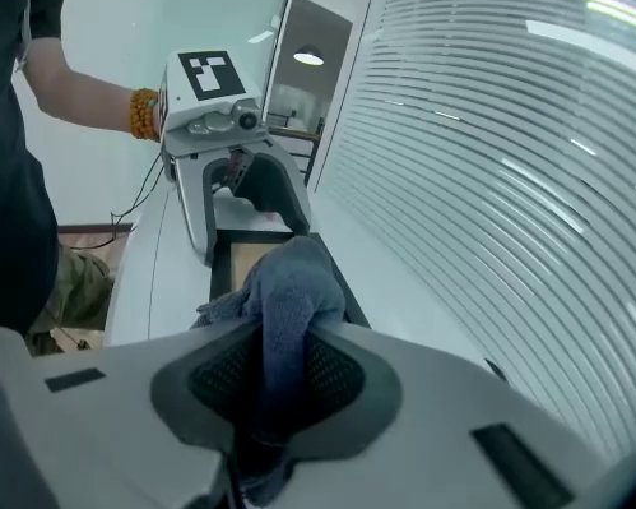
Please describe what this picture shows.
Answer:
A gripper in the foreground holds a dark blue-grey cloth over a white surface, while a person wearing an orange beaded bracelet holds another gripper bearing a black-and-white marker, with slatted blinds on the right.
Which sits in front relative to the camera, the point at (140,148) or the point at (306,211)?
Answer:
the point at (306,211)
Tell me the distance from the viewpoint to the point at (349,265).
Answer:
21.9 centimeters
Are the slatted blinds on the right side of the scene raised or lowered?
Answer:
The slatted blinds are lowered.
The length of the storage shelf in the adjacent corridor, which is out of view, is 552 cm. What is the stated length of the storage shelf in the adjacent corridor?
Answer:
552 cm
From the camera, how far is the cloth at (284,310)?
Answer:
10.0 centimeters
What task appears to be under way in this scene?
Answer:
Handling a cloth with a gripper
